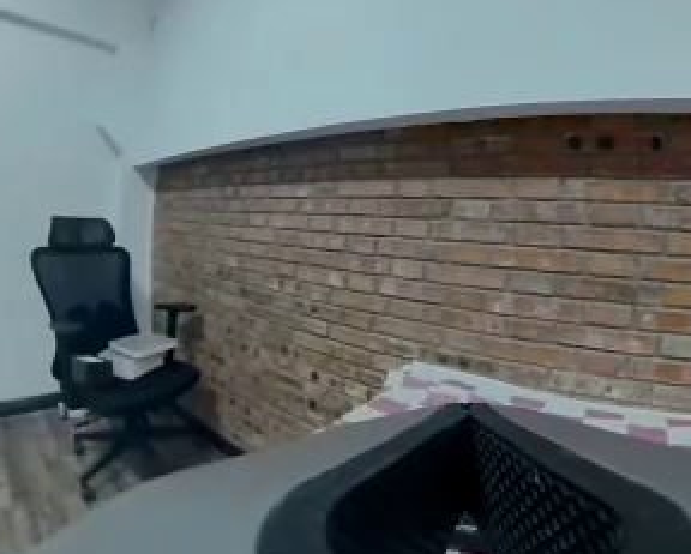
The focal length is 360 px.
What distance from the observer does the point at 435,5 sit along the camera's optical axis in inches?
29.96

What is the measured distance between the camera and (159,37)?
1.98m

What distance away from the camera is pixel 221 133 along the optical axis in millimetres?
1412

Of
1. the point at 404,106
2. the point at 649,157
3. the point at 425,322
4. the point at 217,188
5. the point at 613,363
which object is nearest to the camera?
the point at 649,157

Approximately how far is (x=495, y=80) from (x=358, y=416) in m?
0.79

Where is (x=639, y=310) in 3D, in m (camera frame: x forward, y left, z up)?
(0.634, -0.636, -0.097)

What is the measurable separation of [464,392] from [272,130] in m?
1.00

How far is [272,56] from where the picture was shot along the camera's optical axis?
1196mm

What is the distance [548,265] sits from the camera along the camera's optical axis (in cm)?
76.9

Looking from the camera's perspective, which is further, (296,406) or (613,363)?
(296,406)

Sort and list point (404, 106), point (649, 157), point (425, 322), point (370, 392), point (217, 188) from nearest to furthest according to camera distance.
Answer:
1. point (649, 157)
2. point (404, 106)
3. point (425, 322)
4. point (370, 392)
5. point (217, 188)

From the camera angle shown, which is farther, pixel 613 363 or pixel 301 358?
pixel 301 358

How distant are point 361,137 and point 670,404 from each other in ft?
3.75

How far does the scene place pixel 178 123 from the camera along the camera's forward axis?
5.535 feet

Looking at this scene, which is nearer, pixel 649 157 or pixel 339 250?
pixel 649 157

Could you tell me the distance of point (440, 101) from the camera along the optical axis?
778 millimetres

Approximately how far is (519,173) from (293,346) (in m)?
1.00

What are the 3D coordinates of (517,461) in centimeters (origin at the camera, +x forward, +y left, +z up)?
(8.3, -4.1, -4.9)

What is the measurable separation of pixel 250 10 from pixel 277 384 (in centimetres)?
150.8

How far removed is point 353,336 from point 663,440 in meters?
0.90

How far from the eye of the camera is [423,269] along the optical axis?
1.00 metres

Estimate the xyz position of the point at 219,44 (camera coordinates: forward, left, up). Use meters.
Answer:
(1.455, 0.612, 0.988)

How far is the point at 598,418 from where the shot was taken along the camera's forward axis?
2.093 feet
